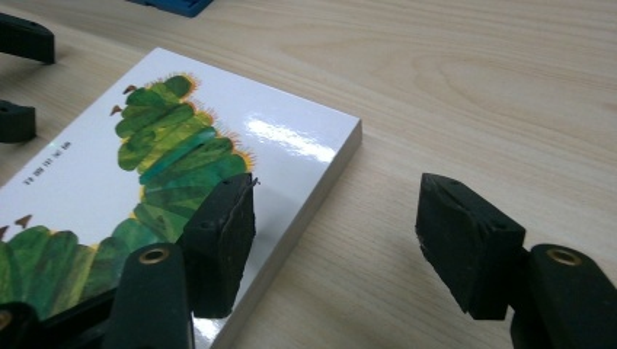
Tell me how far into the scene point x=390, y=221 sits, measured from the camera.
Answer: approximately 120 millimetres
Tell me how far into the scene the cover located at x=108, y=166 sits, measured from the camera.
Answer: approximately 137 millimetres
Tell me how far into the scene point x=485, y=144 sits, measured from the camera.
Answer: approximately 130 millimetres
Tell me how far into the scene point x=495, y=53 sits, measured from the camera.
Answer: approximately 157 millimetres
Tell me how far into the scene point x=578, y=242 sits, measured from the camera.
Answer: approximately 105 millimetres
